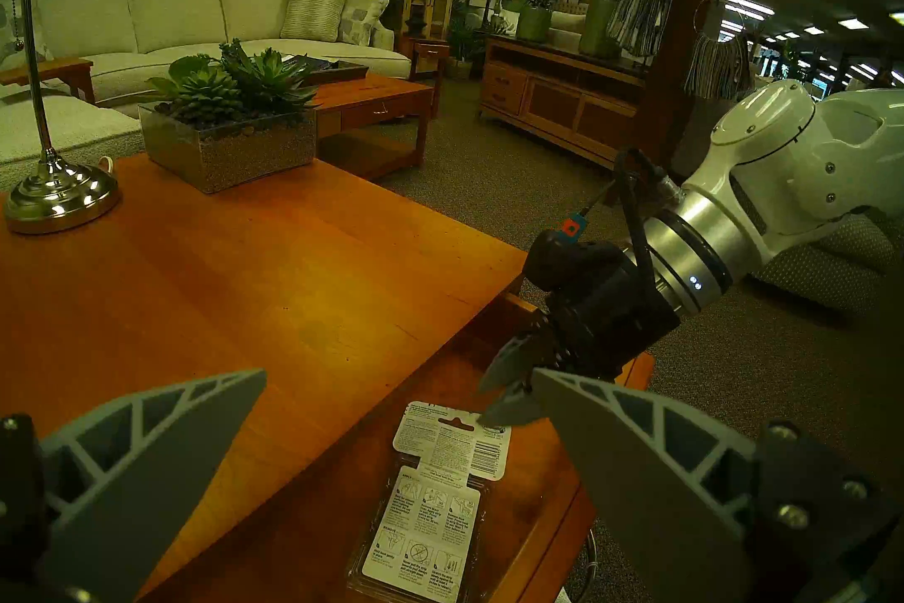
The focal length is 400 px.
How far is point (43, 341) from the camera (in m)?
0.298
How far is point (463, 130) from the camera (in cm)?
306.0
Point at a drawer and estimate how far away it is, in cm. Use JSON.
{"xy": [371, 112], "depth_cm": 178.2}
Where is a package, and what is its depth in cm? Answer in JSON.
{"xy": [415, 558], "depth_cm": 27.2}
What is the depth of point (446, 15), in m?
4.050
